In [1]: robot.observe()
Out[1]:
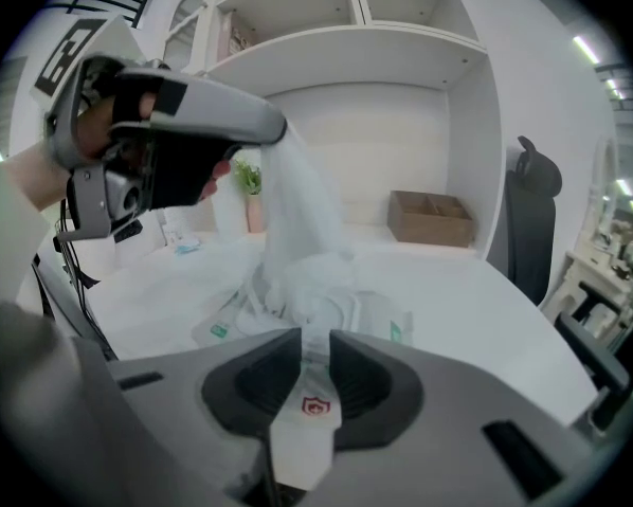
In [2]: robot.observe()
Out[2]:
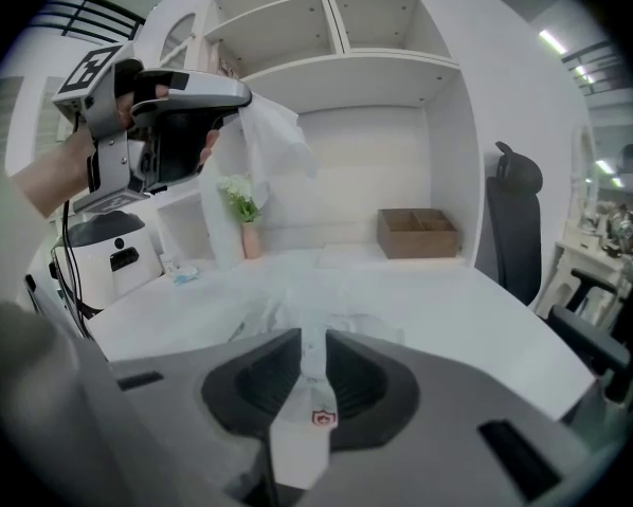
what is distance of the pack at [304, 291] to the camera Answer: Roughly 12.4 in.
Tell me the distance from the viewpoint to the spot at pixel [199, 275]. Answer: I'd estimate 16.8 in.
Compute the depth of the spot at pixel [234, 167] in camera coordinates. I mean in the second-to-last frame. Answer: Approximately 15.8 in.
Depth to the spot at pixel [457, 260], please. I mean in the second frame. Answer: Roughly 13.3 in.
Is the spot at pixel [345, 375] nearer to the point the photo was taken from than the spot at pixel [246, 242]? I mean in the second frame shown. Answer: Yep
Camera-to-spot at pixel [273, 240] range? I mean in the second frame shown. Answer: The camera is 25.2 in from the spot at pixel [273, 240].
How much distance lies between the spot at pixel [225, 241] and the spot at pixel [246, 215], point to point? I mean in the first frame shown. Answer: 4.8 in or so.
